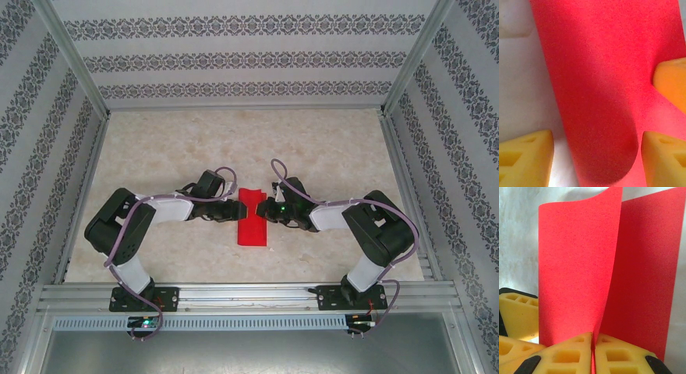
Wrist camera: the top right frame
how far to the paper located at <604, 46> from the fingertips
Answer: 4.4 cm.
